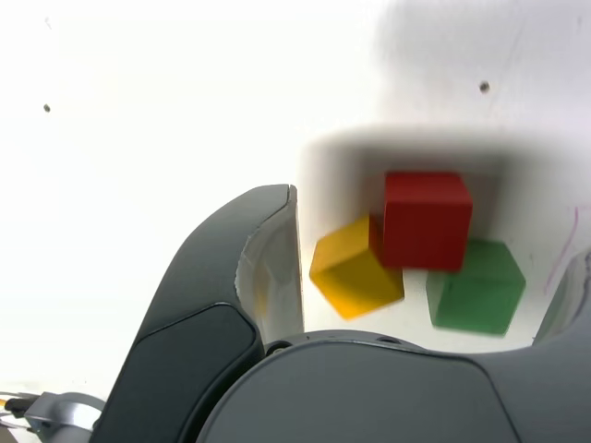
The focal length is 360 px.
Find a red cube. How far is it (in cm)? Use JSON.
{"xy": [428, 211], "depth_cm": 17.6}
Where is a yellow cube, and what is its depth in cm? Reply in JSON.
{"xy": [347, 272], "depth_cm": 20.5}
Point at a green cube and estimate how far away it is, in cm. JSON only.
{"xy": [475, 299], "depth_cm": 19.5}
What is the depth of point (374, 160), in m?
0.207
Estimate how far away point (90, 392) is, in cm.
40.5
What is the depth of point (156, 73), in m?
0.207
